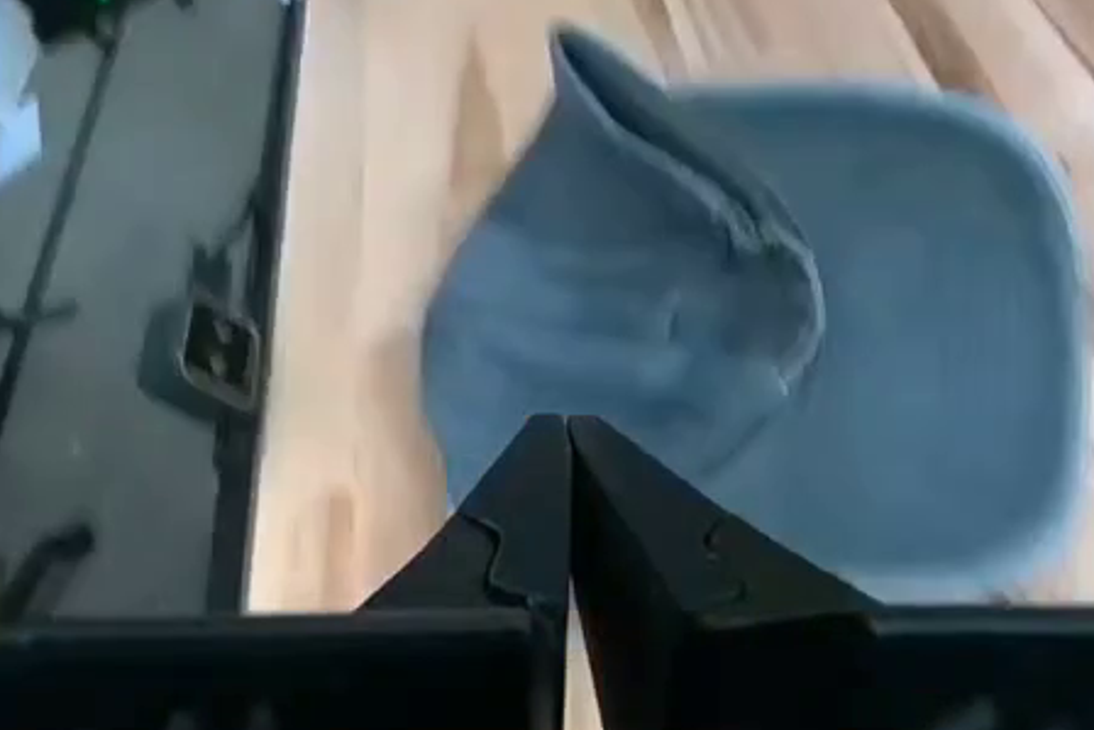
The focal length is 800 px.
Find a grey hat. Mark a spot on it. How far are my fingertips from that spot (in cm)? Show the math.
Where the fingertips would meet: at (579, 449), depth ≈ 10.9 cm
Grey hat: at (765, 274), depth ≈ 26.9 cm
Forward = object depth - fingertip depth = 26.9 - 10.9 = 16.0 cm
Right of the fingertips ≈ 7.9 cm
Down from the fingertips ≈ -3.2 cm
Total distance = sqrt(forward^2 + right^2 + down^2) = sqrt(16.0^2 + 7.9^2 + (-3.2)^2) = 18.1 cm
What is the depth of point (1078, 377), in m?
0.230
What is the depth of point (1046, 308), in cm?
23.8
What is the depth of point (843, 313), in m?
0.261
